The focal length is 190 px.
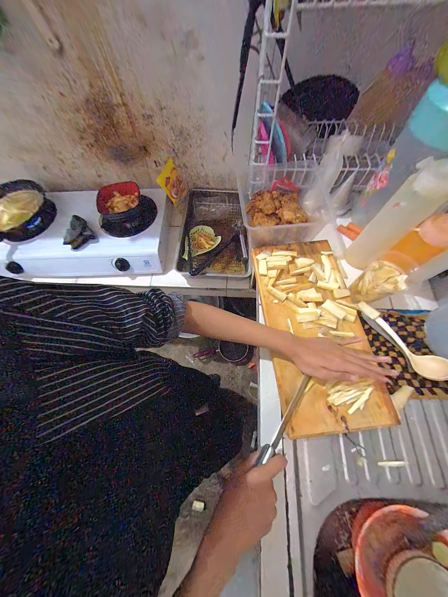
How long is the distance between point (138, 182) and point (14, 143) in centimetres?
42.1

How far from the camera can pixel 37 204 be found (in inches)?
29.48

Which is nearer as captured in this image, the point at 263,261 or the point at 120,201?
the point at 263,261

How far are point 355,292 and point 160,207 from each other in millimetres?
750

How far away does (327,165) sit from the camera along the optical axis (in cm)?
47.5

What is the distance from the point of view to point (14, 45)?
1.537 feet

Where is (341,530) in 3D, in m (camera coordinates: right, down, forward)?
(0.236, 0.468, 0.382)

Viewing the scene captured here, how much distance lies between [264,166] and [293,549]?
2.443 feet

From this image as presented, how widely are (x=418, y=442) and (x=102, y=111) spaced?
1120 millimetres

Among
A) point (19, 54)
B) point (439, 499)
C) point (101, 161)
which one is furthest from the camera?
point (101, 161)

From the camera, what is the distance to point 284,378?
1.164ft

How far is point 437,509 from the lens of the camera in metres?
0.32

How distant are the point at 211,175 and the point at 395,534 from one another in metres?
1.09

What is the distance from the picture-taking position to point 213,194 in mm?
831

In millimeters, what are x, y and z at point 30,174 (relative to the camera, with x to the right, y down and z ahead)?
(-807, -520, 793)

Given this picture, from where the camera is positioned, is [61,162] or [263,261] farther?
[61,162]

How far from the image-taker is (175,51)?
40.6cm

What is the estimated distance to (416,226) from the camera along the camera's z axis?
333mm

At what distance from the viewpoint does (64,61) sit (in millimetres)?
471

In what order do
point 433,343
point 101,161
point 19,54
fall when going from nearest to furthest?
point 433,343, point 19,54, point 101,161

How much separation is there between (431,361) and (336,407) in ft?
0.67

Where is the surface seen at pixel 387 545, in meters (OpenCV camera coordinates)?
(0.294, 0.442, 0.340)

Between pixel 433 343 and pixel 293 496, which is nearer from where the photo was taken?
pixel 293 496
